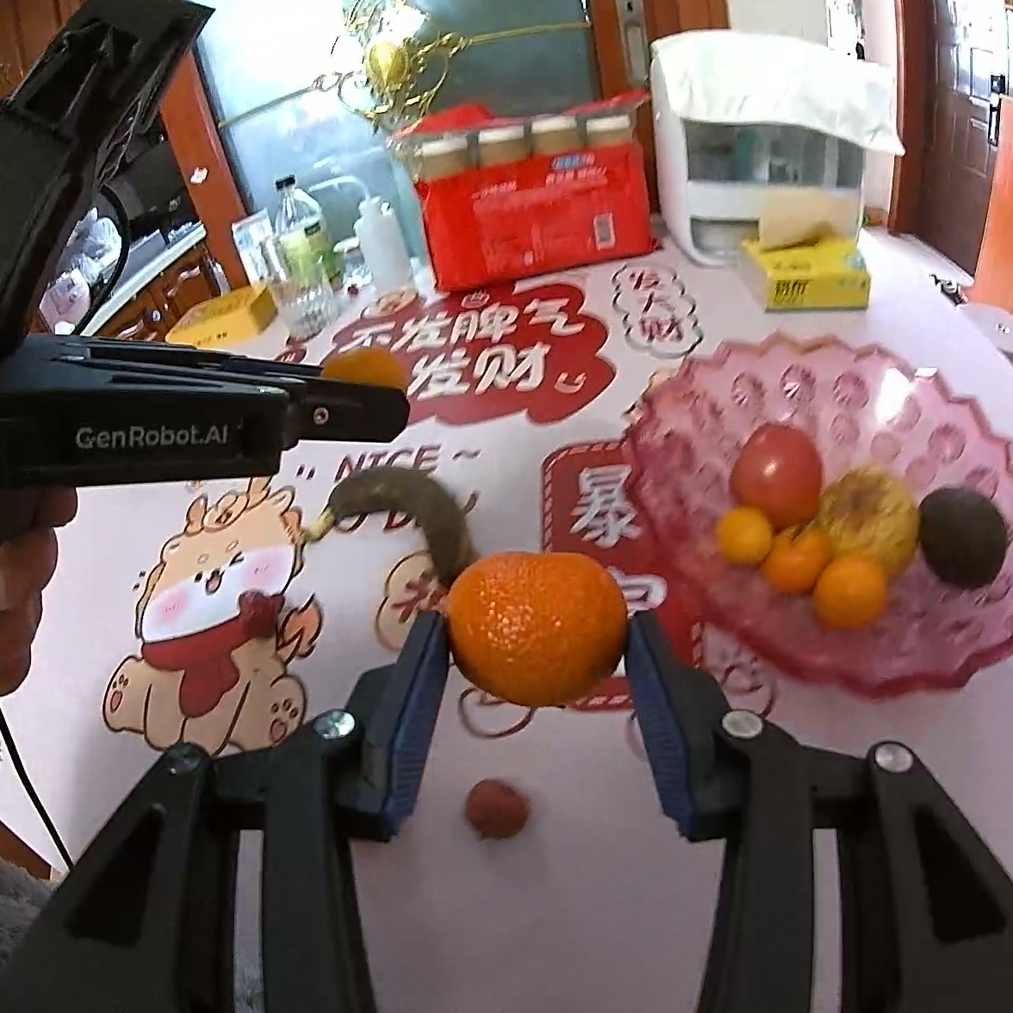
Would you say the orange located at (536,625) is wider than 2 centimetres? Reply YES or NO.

YES

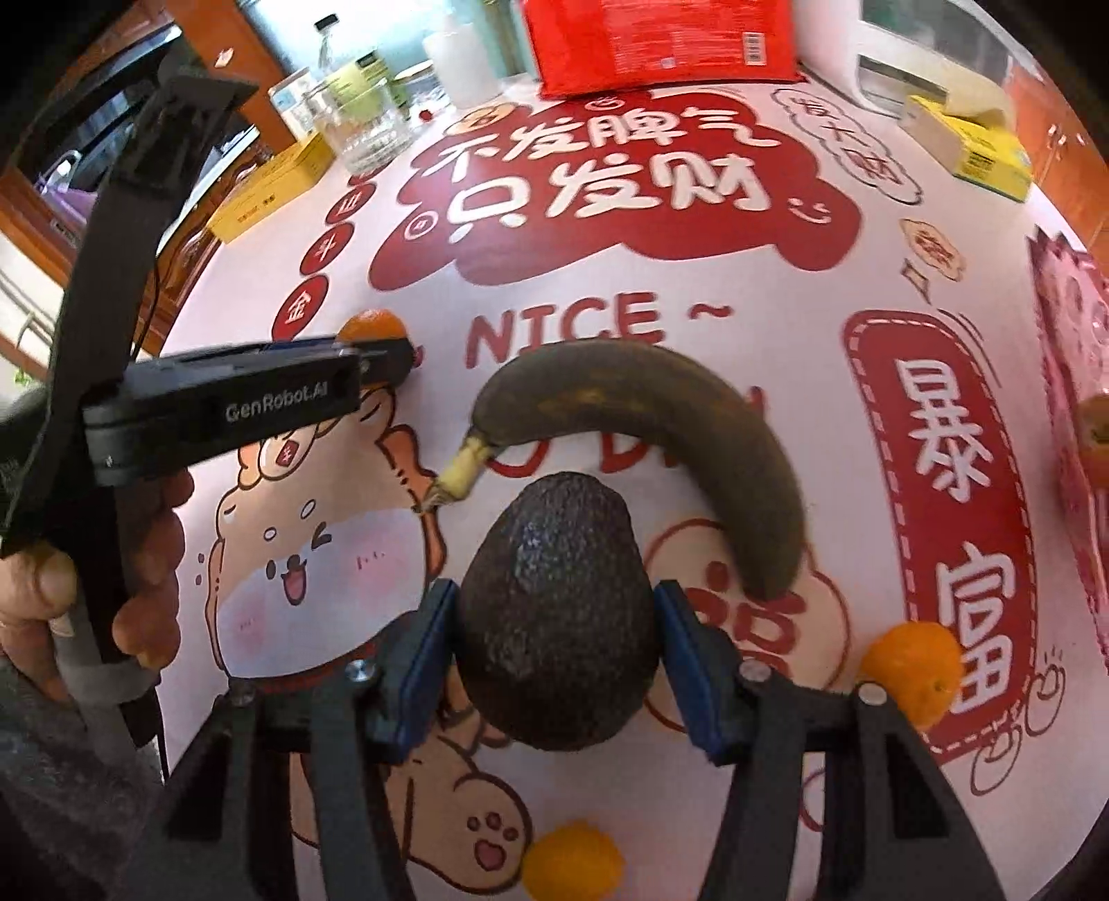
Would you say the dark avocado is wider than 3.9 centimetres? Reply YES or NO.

YES

